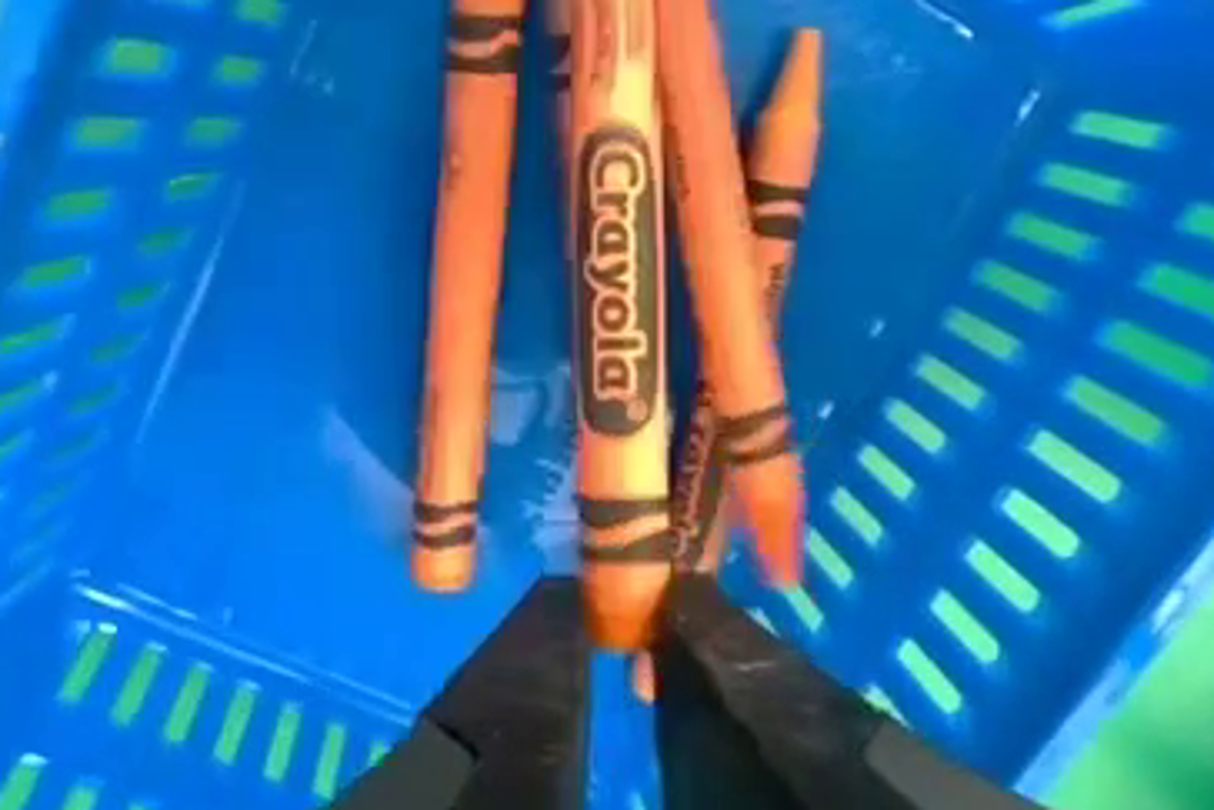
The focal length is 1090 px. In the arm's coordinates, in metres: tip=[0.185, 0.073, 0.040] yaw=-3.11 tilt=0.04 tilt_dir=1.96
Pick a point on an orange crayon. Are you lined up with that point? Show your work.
Orange crayon: pixel (615, 228)
Where the gripper would land: (611, 463)
Error right in the image ≈ -0.004 m
Error up in the image ≈ 0.040 m
Image right, in the arm's axes = (cos(yaw), sin(yaw)) = (cos(-3.11), sin(-3.11)) = (-1.000, -0.032)
Image up, in the arm's axes = (-sin(yaw), cos(yaw)) = (0.032, -1.000)
Move = error right · image right + error up · image up = -0.004 · (-1.000, -0.032) + 0.040 · (0.032, -1.000) = (0.005, -0.040) m
New position = tip + move = (0.185, 0.073) + (0.005, -0.040) = (0.190, 0.033) m
Distance to move = √(0.005² + (-0.040)²) = 0.040 m
Lined up (within 0.02 m)? 0.040 ≥ 0.02, so no
